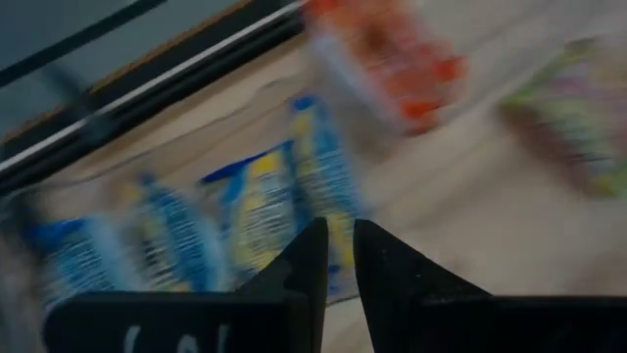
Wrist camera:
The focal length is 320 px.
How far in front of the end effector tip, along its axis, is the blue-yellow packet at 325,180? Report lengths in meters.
0.124
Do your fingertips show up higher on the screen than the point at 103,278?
Yes
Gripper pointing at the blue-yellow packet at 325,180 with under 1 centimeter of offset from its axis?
No
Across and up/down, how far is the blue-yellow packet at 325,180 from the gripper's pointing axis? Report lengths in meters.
left by 0.003, down by 0.026
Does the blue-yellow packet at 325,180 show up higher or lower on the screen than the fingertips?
Higher
